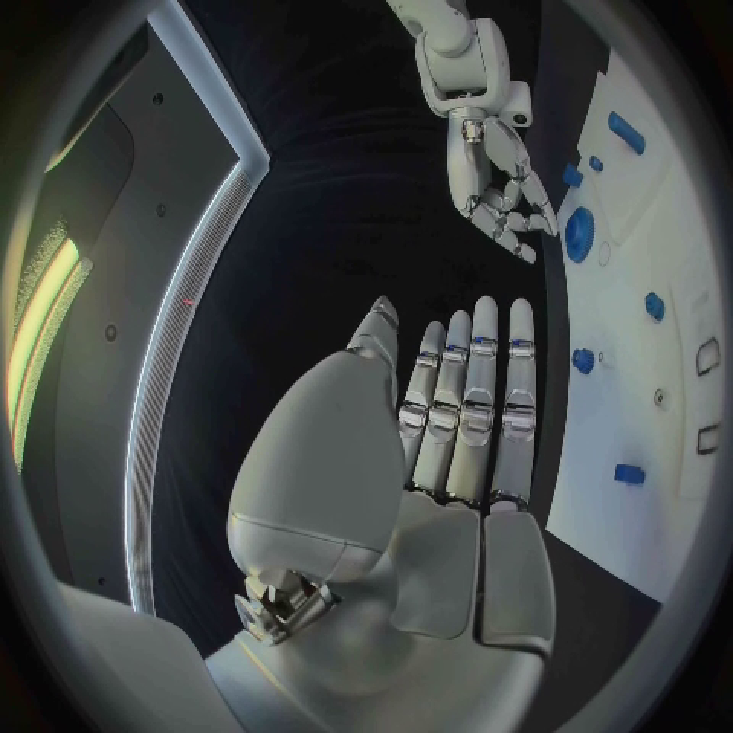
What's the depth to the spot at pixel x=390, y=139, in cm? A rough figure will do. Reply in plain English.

Seen from the camera, the spot at pixel x=390, y=139 lies at a depth of 81 centimeters.

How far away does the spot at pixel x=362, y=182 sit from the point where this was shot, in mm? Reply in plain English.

Relative to the camera, the spot at pixel x=362, y=182 sits at a depth of 824 millimeters.

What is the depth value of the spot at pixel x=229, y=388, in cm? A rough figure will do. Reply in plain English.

The spot at pixel x=229, y=388 sits 82 centimeters from the camera.

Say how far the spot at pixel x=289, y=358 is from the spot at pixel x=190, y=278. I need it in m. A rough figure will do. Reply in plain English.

The estimated distance from the spot at pixel x=190, y=278 to the spot at pixel x=289, y=358 is 1.01 meters.

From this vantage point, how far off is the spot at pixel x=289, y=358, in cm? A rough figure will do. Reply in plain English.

The distance from the camera to the spot at pixel x=289, y=358 is 74 centimeters.

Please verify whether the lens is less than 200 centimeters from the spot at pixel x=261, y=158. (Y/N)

Y

